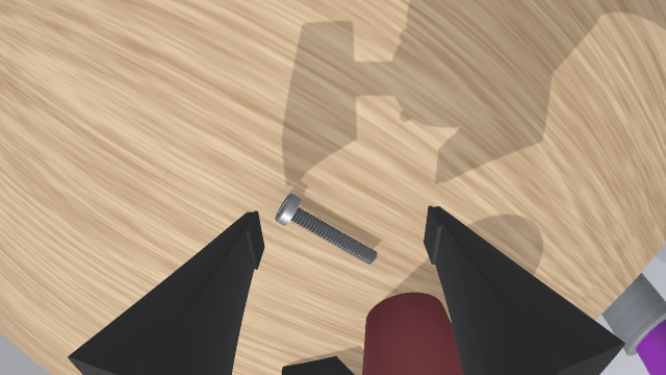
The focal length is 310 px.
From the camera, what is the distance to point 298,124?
0.132 meters

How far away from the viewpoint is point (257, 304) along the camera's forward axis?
18.7 centimetres

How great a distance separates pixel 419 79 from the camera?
0.121 metres

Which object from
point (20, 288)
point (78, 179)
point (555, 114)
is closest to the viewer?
point (555, 114)

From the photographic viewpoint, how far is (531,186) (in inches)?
5.64

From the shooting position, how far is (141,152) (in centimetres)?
13.9

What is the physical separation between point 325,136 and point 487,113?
7.6 centimetres

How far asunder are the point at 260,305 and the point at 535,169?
0.184 meters

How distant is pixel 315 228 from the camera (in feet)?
0.474

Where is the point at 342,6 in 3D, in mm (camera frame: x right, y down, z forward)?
(4, -72, 108)

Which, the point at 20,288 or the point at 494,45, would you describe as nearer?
the point at 494,45

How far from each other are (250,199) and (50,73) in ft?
0.479

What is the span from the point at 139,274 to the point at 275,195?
0.126m

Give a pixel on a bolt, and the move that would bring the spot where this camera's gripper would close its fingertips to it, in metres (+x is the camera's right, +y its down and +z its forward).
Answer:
[323, 229], offset (-0.009, 0.004, 0.025)

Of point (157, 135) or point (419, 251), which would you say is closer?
point (157, 135)

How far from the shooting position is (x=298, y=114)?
0.130 metres

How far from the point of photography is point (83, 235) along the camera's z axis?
168mm

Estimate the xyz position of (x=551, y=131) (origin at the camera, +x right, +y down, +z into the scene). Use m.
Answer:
(0.112, -0.029, 0.129)
